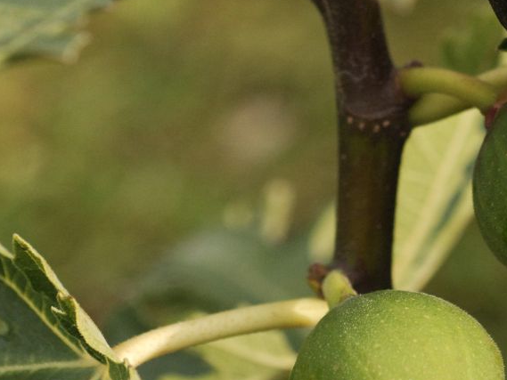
- depth at the woody brown stem seen at (361,117): 12 inches.
- distance camera to the green stem seen at (219,328): 12 inches.
- lens-to-point at (352,247) distance: 12 inches.
- the point at (352,247) to the woody brown stem seen at (361,117) dist: 1 inch.
